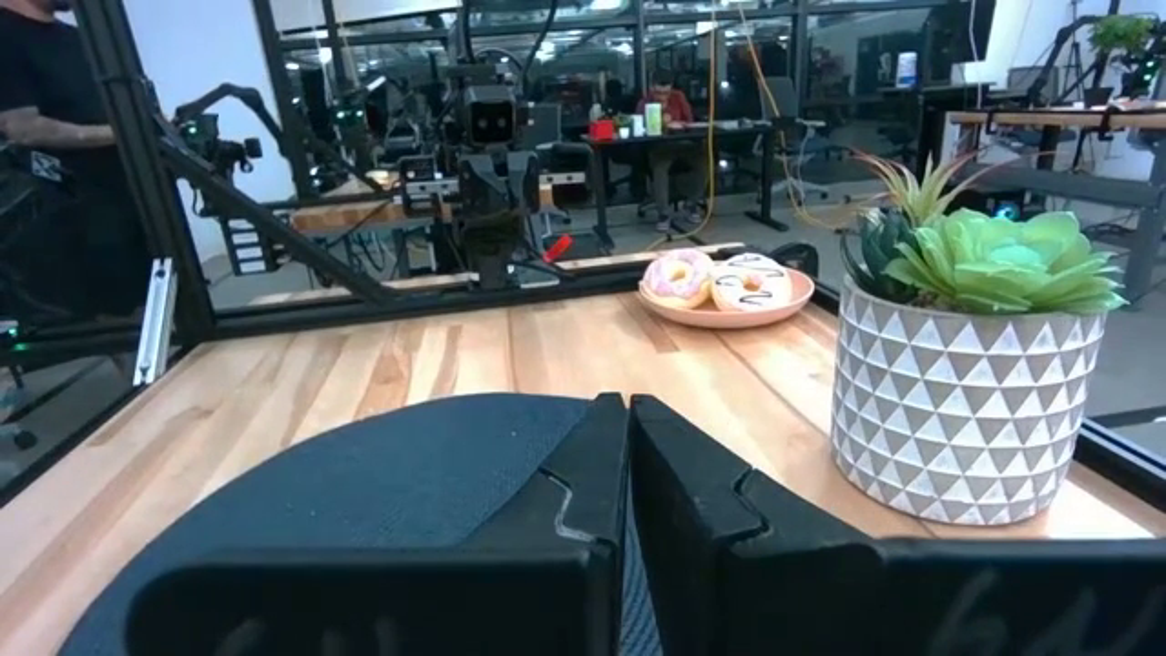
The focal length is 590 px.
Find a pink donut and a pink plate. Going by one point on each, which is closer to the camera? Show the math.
Pink donut: at (678, 274), depth ≈ 68.1 cm
Pink plate: at (705, 317), depth ≈ 61.8 cm
Comparison: 61.8 < 68.1
Answer: pink plate
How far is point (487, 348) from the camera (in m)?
0.629
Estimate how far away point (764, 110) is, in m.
4.460
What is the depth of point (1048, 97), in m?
3.322
